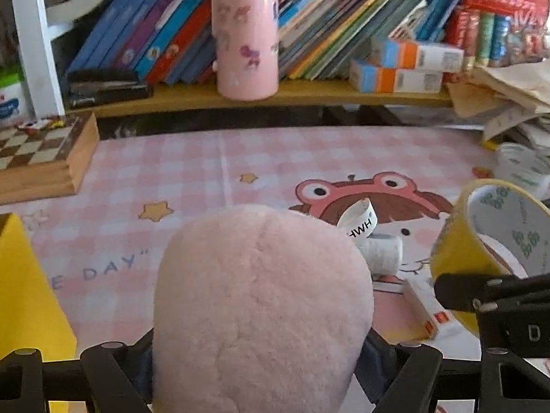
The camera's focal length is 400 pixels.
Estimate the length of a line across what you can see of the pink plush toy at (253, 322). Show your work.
Physical span ≈ 6.2 cm
Edge pixels: (153, 322), (371, 323)
Apparent span = √((371 − 153)² + (323 − 322)²) = 218 px
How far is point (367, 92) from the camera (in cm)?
55.7
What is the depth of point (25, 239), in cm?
19.8
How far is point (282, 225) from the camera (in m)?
0.112
